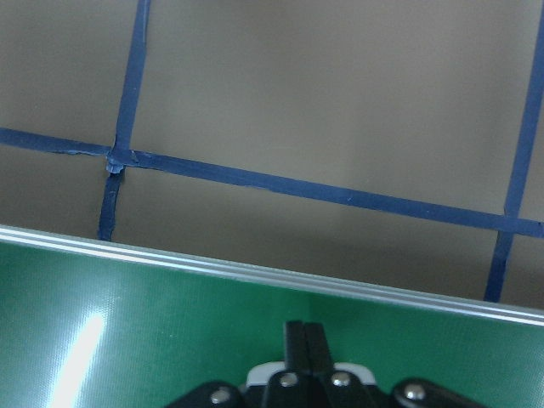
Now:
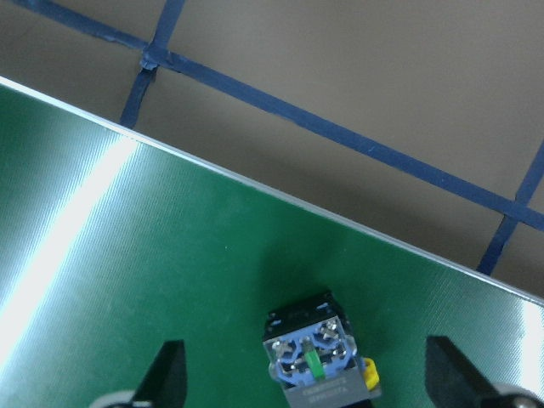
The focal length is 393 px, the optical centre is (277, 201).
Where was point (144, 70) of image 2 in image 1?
[111, 174]
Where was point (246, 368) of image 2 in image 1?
out of view
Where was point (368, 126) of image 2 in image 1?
[341, 176]
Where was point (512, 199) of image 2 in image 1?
[502, 214]
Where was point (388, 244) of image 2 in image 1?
[385, 303]
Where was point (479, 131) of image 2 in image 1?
[451, 155]
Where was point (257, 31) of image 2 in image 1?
[212, 112]
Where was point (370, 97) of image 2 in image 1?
[336, 148]
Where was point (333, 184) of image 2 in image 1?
[321, 241]
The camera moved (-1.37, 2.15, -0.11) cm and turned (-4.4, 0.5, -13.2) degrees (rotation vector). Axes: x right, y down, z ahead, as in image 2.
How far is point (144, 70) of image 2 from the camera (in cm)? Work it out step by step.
Same point in image 1: (111, 174)
Lens distortion: small
With the camera's turn undone = (111, 174) rotated by (4.4, -0.5, 13.2) degrees = (119, 105)
Shift in y = 105 − 70 = 35 px
Pixels from centre = 105 − 201 = -96 px
Depth = (focal length × move down − pixels from centre × move ahead) ÷ shift = (393 × 2.15 − (-96) × (-0.11)) ÷ 35 = (844.95 − 10.56) ÷ 35 = 834.39 ÷ 35 = 23.8 cm
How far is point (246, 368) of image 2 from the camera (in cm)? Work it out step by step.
Same point in image 1: out of view, so can't triangulate
Estimated depth ≈ 18.5 cm
